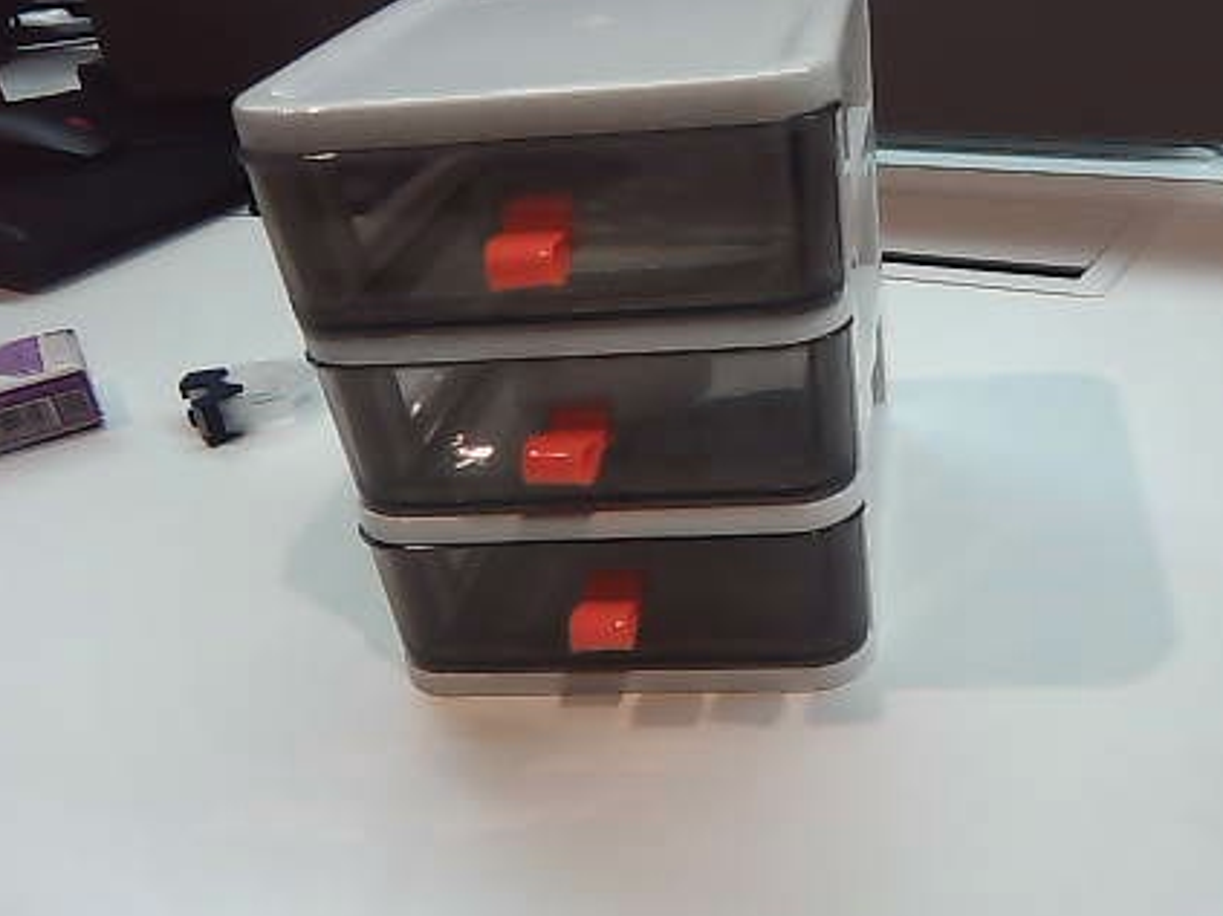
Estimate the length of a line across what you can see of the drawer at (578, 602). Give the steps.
Physical span ≈ 12.4 cm
Opposite edges: (395, 613), (866, 587)
Span in pixels = √((866 - 395)² + (613 - 587)²) = 472 px
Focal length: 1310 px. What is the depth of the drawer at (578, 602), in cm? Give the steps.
Distance = focal length × physical span / span in pixels = 1310 × 12.4 / 472 = 34.4 cm
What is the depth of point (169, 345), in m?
0.602
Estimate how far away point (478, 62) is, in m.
0.301
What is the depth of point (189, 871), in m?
0.312
